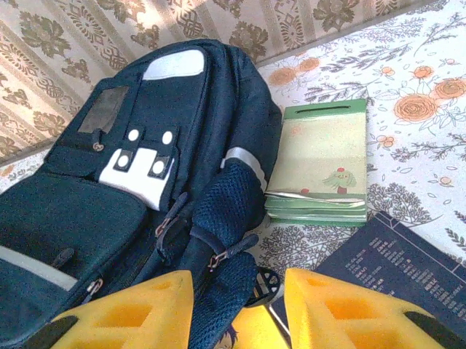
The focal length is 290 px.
Which direction, left or right, do you sweep the navy booklet to get it farther from the gripper, as the camera sees it? Answer in JSON. -> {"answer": "right"}
For an observer opposite the camera and looking at it, does the navy booklet appear to the right of the green notepad? Answer in JSON. -> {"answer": "no"}
Would a person facing the camera need to reach to their left to get the green notepad? Answer in JSON. -> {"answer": "yes"}
